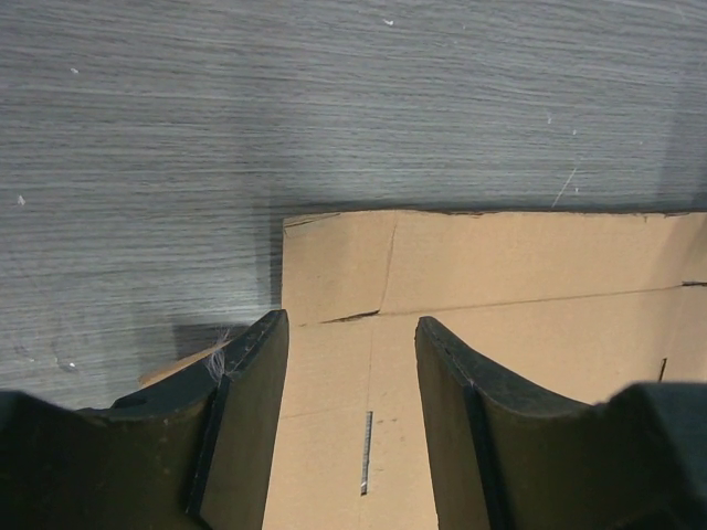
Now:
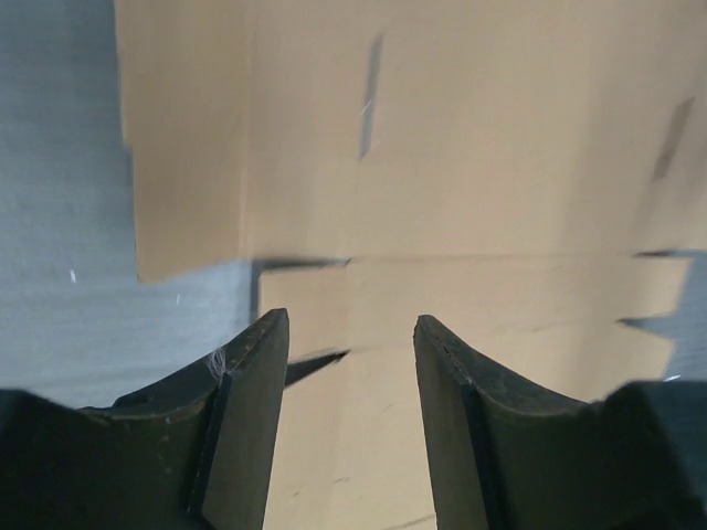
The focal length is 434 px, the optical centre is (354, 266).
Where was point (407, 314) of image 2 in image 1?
out of view
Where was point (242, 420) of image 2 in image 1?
on the gripper
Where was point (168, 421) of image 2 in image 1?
on the gripper
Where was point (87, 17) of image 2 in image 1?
hidden
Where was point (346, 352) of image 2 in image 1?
out of view
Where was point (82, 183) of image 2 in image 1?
out of view
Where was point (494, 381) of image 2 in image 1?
on the gripper
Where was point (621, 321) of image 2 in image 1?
out of view
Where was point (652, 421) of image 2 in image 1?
on the gripper
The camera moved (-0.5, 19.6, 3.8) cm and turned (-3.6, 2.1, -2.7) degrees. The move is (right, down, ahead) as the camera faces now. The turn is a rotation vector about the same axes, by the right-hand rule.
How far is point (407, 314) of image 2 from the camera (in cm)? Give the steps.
Same point in image 1: out of view, so can't triangulate
Depth ≈ 29.5 cm
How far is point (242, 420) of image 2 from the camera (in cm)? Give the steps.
Same point in image 1: it moves with the camera, so can't triangulate
Depth ≈ 9.1 cm
